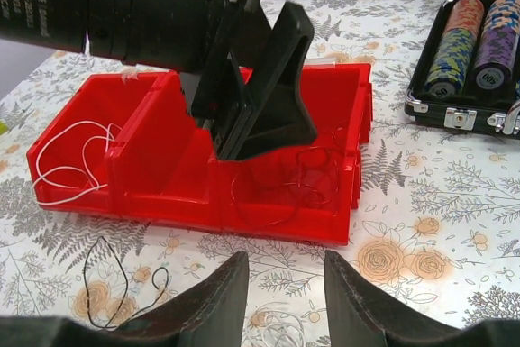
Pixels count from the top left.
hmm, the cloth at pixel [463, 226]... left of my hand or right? right
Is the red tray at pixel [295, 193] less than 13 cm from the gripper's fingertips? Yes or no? no
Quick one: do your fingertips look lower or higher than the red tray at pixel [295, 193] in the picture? lower
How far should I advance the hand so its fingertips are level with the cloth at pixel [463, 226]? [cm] around 11.6 cm
